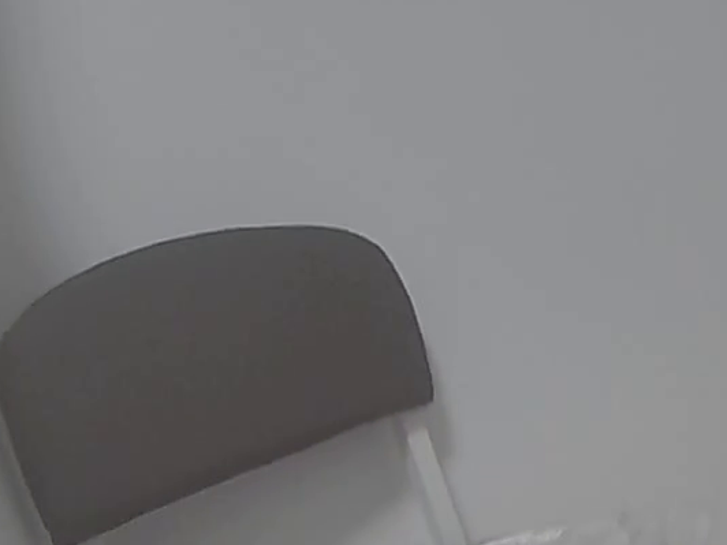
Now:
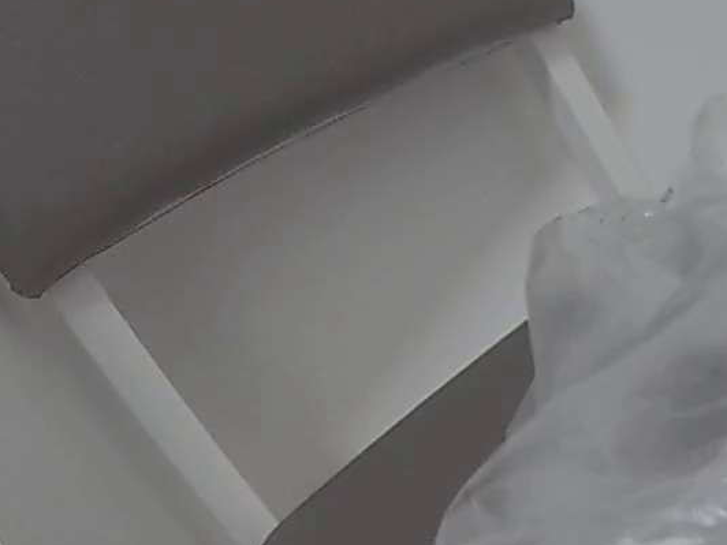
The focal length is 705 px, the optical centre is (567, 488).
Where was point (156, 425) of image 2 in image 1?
out of view
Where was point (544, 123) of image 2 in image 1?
[401, 468]
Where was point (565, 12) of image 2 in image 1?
[427, 400]
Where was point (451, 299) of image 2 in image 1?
out of view
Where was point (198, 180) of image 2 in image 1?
[179, 500]
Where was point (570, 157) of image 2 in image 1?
[412, 490]
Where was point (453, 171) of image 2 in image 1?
[333, 489]
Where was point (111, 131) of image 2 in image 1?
[134, 465]
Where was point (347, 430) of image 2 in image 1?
out of view
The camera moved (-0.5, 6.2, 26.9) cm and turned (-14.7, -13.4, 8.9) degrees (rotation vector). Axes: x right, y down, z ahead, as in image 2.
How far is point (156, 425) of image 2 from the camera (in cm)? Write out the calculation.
Match in image 1: out of view, so can't triangulate
Depth by eye ≈ 33.4 cm
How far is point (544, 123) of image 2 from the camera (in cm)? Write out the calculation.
Match in image 1: (401, 468)
Lens distortion: too large to triangulate
Depth by eye ≈ 47.5 cm
